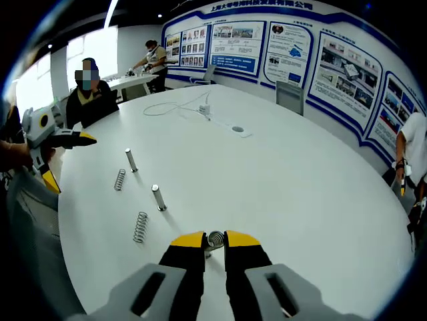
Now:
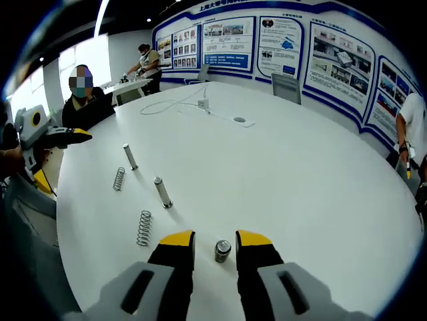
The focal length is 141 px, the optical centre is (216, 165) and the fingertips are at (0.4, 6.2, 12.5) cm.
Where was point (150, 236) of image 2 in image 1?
[145, 234]
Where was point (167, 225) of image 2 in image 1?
[162, 226]
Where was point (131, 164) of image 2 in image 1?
[131, 167]
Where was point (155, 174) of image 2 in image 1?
[153, 179]
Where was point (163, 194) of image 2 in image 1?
[158, 198]
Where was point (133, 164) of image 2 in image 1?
[133, 167]
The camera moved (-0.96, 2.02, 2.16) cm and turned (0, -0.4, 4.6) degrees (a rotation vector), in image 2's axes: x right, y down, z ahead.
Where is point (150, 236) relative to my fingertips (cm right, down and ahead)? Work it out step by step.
Match in image 1: (145, 234)
Lens distortion: too large to triangulate
Depth ≈ 16.3 cm
Right of the camera ≈ -9.1 cm
Down from the camera ≈ 9.8 cm
From the fingertips = (right, down, depth) - fingertips = (-9.1, 9.8, 16.3) - (0.4, 6.2, 12.5) = (-9.5, 3.6, 3.8) cm
Between the fingers? no
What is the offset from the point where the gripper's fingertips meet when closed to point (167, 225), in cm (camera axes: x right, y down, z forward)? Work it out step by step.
Match in image 1: (162, 226)
Lens distortion: too large to triangulate
Depth ≈ 17.9 cm
Right of the camera ≈ -6.9 cm
Down from the camera ≈ 8.4 cm
From the fingertips = (right, down, depth) - fingertips = (-6.9, 8.4, 17.9) - (0.4, 6.2, 12.5) = (-7.3, 2.2, 5.4) cm
Between the fingers? no
